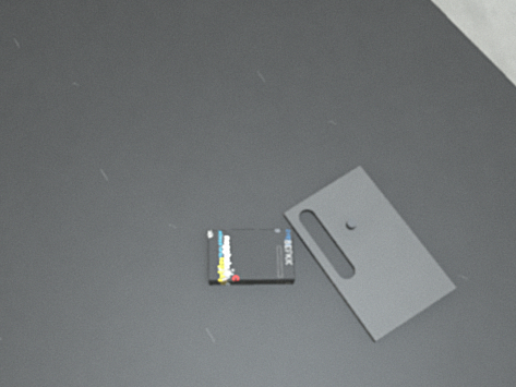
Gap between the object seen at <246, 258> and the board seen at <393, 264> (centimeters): 0.6
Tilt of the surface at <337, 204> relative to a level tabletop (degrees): 0
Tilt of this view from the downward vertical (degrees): 21
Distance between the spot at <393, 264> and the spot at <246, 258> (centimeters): 16.9
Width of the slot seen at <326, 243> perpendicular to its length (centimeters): 2.0
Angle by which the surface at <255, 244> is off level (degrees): 0
